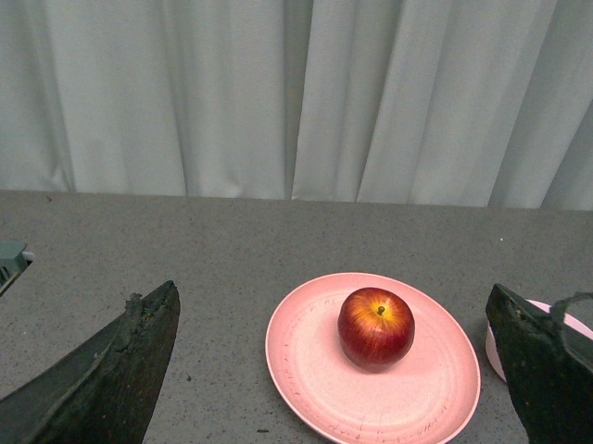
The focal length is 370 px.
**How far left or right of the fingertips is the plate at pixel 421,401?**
right: 115 millimetres

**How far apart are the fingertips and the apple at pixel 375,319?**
280 millimetres

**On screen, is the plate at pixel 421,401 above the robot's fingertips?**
no

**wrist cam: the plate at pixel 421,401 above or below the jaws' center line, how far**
down: 268 millimetres

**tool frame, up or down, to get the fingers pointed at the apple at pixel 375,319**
down

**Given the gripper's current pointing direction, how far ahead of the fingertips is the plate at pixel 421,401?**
152 millimetres

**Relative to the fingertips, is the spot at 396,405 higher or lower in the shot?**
lower

